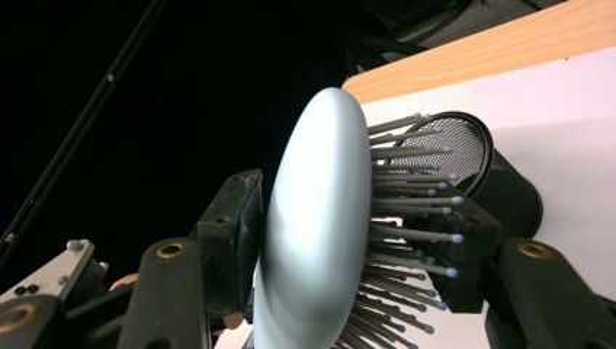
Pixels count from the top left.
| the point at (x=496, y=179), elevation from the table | 8 cm |
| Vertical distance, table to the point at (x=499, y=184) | 7 cm |
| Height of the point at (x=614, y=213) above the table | 0 cm |
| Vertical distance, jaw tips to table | 21 cm |
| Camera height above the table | 28 cm |
